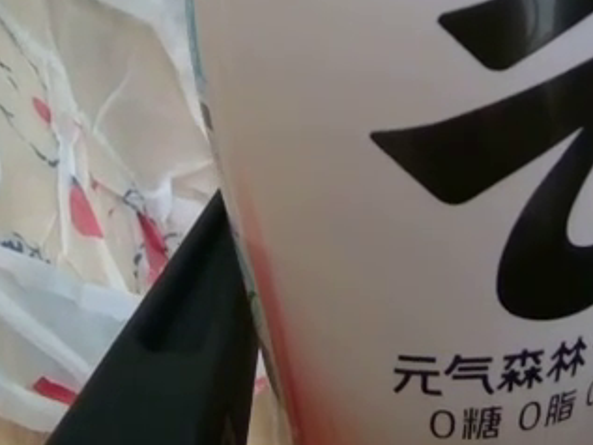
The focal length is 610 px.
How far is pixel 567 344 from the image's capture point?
74 millimetres

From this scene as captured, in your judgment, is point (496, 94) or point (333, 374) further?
point (333, 374)

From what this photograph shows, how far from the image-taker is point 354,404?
0.266ft

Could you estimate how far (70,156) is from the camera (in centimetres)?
29.5

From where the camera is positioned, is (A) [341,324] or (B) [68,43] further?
(B) [68,43]

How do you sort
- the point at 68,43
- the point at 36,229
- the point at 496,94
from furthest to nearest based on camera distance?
the point at 68,43
the point at 36,229
the point at 496,94

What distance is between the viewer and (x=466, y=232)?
0.07m

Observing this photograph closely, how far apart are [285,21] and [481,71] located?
2.0 cm

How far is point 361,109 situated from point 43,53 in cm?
30.1

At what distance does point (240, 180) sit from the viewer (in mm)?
73

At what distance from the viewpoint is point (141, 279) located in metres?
0.31

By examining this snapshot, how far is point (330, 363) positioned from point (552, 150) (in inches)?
1.52

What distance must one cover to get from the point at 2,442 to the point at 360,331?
13.5 centimetres

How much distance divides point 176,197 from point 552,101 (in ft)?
1.16

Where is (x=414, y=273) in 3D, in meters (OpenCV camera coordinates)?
(0.013, 0.006, 0.068)

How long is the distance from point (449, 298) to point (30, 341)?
0.468 ft

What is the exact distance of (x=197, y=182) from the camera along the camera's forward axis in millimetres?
417

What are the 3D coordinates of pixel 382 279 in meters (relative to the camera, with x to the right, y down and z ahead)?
(0.010, 0.007, 0.070)

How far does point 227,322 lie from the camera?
0.09 m

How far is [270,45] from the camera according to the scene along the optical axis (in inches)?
2.41

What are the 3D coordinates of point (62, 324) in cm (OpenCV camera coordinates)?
(-6.8, 3.0, 19.6)

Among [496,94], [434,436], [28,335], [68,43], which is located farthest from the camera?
[68,43]

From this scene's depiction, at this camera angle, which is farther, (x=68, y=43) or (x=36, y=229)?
(x=68, y=43)
